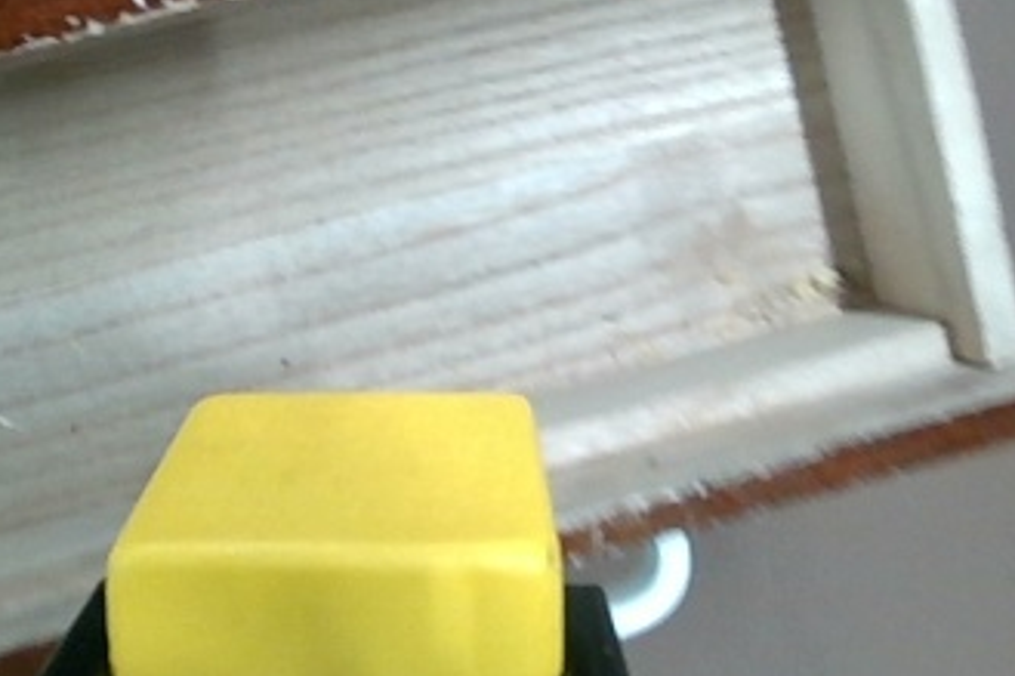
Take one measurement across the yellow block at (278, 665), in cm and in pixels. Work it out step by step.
Physical size ≈ 4.9 cm
Edges: (112, 665), (563, 665)
Size in the image = 563 - 112 = 451 px
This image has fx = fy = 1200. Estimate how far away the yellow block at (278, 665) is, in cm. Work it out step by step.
Distance = focal length × physical size / size in the image = 1200 × 4.9 / 451 = 13.0 cm
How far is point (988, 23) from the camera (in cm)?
43.9
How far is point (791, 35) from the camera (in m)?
0.309
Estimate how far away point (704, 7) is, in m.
0.307
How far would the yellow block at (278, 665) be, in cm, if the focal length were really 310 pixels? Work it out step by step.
Distance = focal length × physical size / size in the image = 310 × 4.9 / 451 = 3.4 cm
